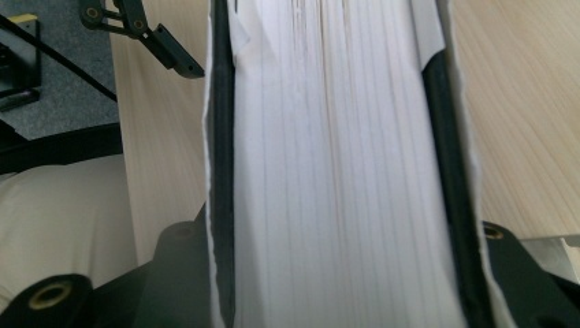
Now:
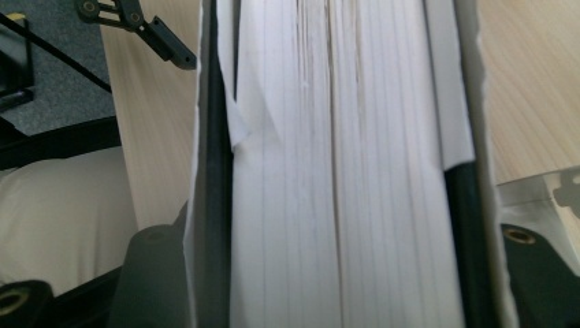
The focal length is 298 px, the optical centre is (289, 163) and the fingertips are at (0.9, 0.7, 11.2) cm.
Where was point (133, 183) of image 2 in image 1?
[132, 195]
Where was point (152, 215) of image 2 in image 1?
[150, 226]
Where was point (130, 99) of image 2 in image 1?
[134, 104]
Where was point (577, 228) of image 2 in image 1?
out of view
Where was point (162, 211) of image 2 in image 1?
[159, 222]
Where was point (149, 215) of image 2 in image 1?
[147, 226]
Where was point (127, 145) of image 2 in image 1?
[129, 151]
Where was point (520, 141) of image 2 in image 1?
[530, 177]
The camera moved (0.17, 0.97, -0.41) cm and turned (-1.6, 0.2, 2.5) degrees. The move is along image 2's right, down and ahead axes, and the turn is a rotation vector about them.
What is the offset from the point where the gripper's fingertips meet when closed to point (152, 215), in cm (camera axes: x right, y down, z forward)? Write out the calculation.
Same point in image 1: (150, 226)
Lens distortion: small
With the camera's turn undone = (150, 226) rotated by (1.6, -0.2, -2.5) degrees = (152, 223)
Shift in y = 223 − 215 = 8 px, too small to triangulate
Depth by eye ≈ 25.7 cm
Right of the camera = (x − centre x) × depth / focal length = (152 − 289) × 25.7 / 298 = -11.8 cm
Down from the camera = (y − centre y) × depth / focal length = (215 − 163) × 25.7 / 298 = 4.5 cm
Offset = (right, down, depth) − fingertips = (-11.8, 4.5, 25.7) − (0.9, 0.7, 11.2) = (-12.7, 3.8, 14.5) cm
Is that point where the fingertips would close? no
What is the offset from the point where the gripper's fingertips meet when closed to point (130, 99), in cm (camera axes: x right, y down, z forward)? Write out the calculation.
Same point in image 1: (134, 104)
Lens distortion: small
With the camera's turn undone = (134, 104) rotated by (1.6, -0.2, -2.5) degrees = (129, 102)
Shift in y = 102 − 99 = 3 px, too small to triangulate
Depth by eye ≈ 29.1 cm
Right of the camera = (x − centre x) × depth / focal length = (130 − 289) × 29.1 / 298 = -15.5 cm
Down from the camera = (y − centre y) × depth / focal length = (99 − 163) × 29.1 / 298 = -6.2 cm
Offset = (right, down, depth) − fingertips = (-15.5, -6.2, 29.1) − (0.9, 0.7, 11.2) = (-16.4, -6.9, 17.9) cm
Is that point where the fingertips would close? no
